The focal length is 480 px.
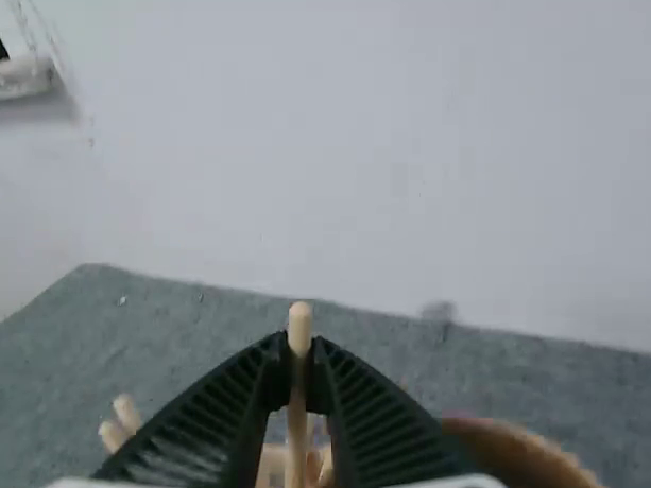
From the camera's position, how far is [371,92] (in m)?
0.334

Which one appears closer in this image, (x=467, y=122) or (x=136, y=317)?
(x=467, y=122)

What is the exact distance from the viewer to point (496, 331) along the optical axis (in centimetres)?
39.3

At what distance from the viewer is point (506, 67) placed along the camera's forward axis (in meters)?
0.285

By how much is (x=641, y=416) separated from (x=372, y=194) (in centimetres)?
23.8

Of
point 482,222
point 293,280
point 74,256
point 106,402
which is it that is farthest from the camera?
point 74,256

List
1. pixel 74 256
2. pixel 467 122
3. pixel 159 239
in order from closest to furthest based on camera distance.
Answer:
pixel 467 122
pixel 159 239
pixel 74 256

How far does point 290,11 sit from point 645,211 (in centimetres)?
26.2

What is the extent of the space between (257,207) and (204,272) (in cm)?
13.7

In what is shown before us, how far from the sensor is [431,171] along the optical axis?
345mm

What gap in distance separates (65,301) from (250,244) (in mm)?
249

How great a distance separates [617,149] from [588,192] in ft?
0.106

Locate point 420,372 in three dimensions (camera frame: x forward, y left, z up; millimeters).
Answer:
(372, -74, -101)

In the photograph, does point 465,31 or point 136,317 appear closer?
point 465,31

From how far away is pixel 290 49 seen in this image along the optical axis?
1.128ft

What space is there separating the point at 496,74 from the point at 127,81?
31.5 cm

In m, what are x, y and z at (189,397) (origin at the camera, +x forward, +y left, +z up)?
(0.094, 0.027, -0.030)

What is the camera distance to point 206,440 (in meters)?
0.085

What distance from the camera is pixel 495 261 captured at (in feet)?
1.189

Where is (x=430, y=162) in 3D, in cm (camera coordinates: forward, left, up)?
(34.2, -7.5, 5.8)

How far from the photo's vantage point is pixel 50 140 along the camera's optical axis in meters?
0.528

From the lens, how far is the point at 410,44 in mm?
303

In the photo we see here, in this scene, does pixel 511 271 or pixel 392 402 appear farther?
pixel 511 271
